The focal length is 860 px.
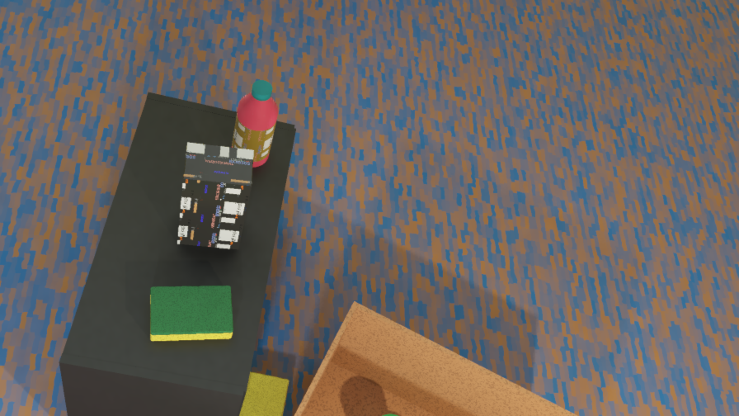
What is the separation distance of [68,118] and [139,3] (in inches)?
14.23

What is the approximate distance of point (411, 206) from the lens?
1.802 metres

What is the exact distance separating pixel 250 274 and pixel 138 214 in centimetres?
19.3

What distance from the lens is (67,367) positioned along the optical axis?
3.804 ft

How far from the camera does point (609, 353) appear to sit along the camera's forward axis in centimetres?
171.4

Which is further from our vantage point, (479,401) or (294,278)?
(294,278)

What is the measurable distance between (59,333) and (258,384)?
1.158 feet

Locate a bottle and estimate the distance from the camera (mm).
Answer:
(256, 121), 1300 mm

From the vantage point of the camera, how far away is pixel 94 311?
1.198m

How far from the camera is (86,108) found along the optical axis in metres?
1.750

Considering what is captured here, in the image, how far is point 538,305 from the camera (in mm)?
1738

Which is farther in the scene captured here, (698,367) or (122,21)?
(122,21)

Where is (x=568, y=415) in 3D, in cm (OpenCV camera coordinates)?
(31.6, 32.9, 137.0)

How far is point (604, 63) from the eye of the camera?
86.26 inches

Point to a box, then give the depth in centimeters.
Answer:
(214,196), 118.4 centimeters

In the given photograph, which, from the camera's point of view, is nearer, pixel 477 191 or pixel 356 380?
pixel 356 380

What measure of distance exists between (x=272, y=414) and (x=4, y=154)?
725mm

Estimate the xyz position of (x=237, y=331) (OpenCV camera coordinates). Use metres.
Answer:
(-0.188, 0.176, 1.231)

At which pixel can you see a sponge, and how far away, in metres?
(190,313), 1.202 metres

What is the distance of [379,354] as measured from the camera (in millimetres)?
1472
